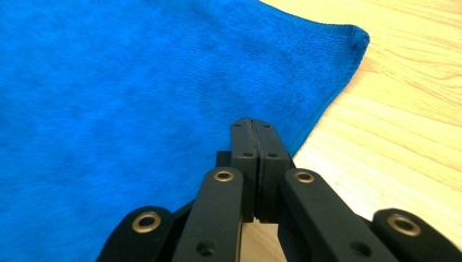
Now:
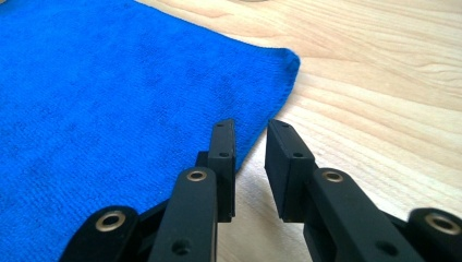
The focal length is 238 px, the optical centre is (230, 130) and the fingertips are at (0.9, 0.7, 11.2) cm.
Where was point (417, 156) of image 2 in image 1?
[446, 187]
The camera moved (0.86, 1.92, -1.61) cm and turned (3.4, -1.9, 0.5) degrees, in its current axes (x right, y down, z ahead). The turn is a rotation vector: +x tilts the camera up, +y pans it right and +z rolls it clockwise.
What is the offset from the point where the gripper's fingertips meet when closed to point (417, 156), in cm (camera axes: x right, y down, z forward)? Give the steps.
Match in image 1: (446, 187)
Lens distortion: small
Corrected for the turn = (446, 187) rotated by (-3.4, 1.9, -0.5) degrees = (465, 202)
Parallax in x = 465 - 417 = 48 px
Pixels from centre = 465 - 230 = 235 px
Depth = (focal length * move right - pixels from centre * move ahead) / parallax = (238 * 0.86 - 235 * (-1.61)) / 48 = (204.68 - (-378.35)) / 48 = 583.03 / 48 = 12.1 cm
Right of the camera = (x - centre x) * depth / focal length = (417 - 230) * 12.1 / 238 = 9.5 cm
Down from the camera = (y - centre y) * depth / focal length = (156 - 130) * 12.1 / 238 = 1.3 cm
From the fingertips = (right, down, depth) - fingertips = (9.5, 1.3, 12.1) - (0.9, 0.7, 11.2) = (8.6, 0.6, 0.9) cm
Between the fingers? no
